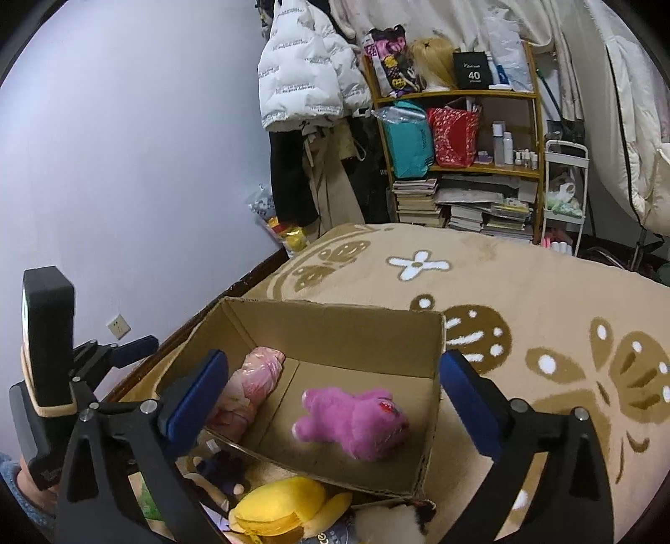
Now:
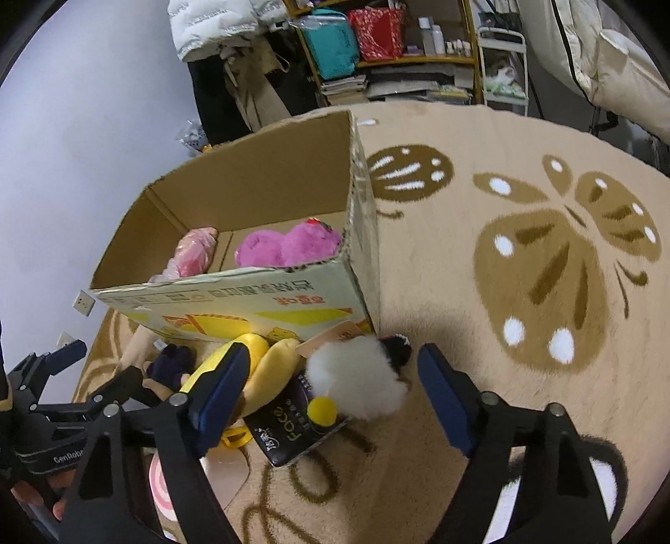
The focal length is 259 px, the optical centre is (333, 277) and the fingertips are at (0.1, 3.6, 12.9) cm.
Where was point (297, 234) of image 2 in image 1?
[369, 412]
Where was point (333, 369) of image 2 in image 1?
[375, 533]
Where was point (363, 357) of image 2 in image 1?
[401, 525]
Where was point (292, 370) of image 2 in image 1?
[342, 516]
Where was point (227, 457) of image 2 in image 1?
out of view
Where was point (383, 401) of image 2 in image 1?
out of view
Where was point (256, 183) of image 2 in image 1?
[336, 340]
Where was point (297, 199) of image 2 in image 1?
[371, 360]
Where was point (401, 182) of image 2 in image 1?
[463, 351]
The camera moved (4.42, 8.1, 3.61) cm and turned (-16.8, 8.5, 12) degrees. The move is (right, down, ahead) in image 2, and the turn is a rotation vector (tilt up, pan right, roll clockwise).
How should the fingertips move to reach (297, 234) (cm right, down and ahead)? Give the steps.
In image 1: (369, 412)
Lens distortion: too large to triangulate
Depth by eye ≈ 19.1 cm
Right of the camera = (x − centre x) × depth / focal length = (297 − 333) × 19.1 / 259 = -2.7 cm
Down from the camera = (y − centre y) × depth / focal length = (234 − 277) × 19.1 / 259 = -3.2 cm
Offset = (right, down, depth) − fingertips = (-2.7, -3.2, 19.1) − (0.1, 3.6, 12.9) = (-2.8, -6.8, 6.2) cm
Between the fingers? no
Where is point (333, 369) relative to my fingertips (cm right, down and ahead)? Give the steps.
In image 1: (375, 533)
Lens distortion: too large to triangulate
Depth by eye ≈ 13.6 cm
Right of the camera ≈ 0.0 cm
Down from the camera ≈ 5.0 cm
Offset = (right, down, depth) − fingertips = (0.0, 5.0, 13.6) − (0.1, 3.6, 12.9) = (-0.1, 1.4, 0.7) cm
Between the fingers? maybe
